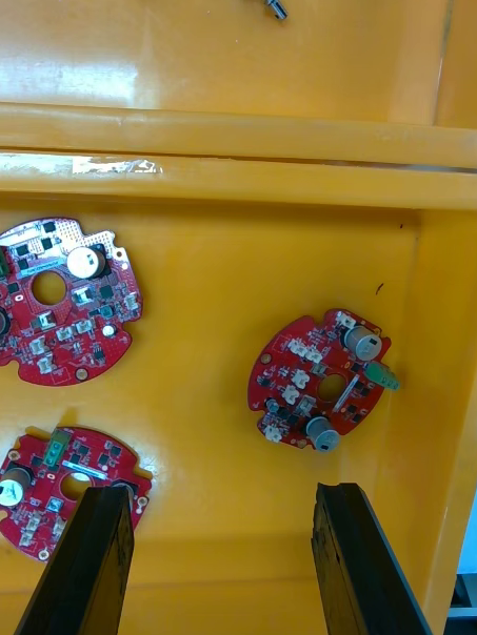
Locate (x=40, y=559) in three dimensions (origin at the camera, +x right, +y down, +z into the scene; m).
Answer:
(-0.128, 0.157, 0.267)

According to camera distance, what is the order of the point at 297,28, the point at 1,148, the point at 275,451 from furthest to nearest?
1. the point at 275,451
2. the point at 297,28
3. the point at 1,148

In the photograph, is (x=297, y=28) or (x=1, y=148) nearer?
(x=1, y=148)

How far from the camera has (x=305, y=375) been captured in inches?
9.51

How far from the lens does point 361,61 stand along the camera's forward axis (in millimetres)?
210

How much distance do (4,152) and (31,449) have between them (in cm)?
17.9

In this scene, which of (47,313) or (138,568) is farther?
(138,568)

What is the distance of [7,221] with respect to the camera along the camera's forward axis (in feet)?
0.702

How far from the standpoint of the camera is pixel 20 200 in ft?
0.694

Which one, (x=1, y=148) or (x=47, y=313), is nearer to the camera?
(x=1, y=148)

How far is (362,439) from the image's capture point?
28.1 cm

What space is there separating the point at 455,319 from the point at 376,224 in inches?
2.65

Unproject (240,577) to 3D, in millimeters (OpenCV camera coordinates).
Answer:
(1, 190, 306)

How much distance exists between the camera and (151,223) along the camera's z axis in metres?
0.222

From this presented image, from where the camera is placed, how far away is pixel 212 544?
293 mm

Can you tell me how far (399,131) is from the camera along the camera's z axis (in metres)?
0.161

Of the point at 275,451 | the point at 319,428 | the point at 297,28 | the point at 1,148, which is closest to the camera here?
the point at 1,148

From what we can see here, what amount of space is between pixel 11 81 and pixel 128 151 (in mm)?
98

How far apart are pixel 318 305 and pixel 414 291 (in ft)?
0.191

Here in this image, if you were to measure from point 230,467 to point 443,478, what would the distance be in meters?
0.126

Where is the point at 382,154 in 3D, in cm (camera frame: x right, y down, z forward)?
(5.7, -6.5, 16.2)

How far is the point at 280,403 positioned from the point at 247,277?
78 millimetres

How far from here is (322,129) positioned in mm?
157
